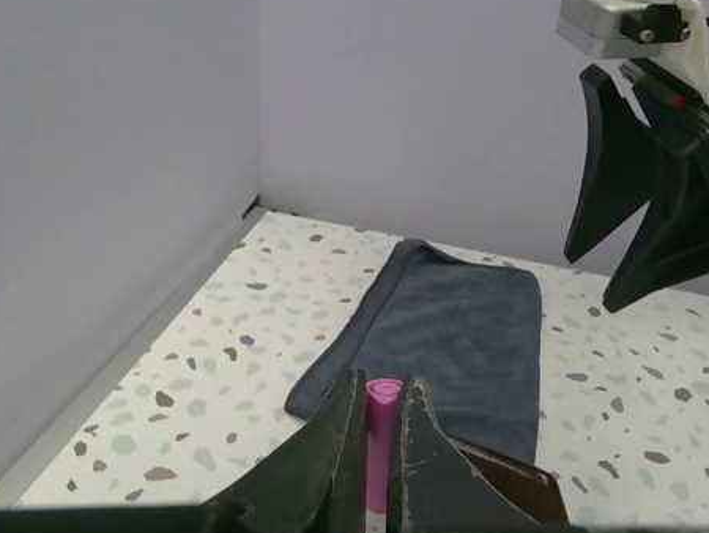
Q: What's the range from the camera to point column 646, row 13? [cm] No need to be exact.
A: About 25 cm from the camera.
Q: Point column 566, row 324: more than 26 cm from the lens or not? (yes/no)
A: Yes
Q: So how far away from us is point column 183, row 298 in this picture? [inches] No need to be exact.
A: Somewhere near 24 in.
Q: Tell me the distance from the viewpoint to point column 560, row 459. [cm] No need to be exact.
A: It's roughly 46 cm from the lens.
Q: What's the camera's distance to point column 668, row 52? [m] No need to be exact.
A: Depth: 0.26 m.
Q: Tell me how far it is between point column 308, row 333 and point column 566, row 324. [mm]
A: Around 269 mm.
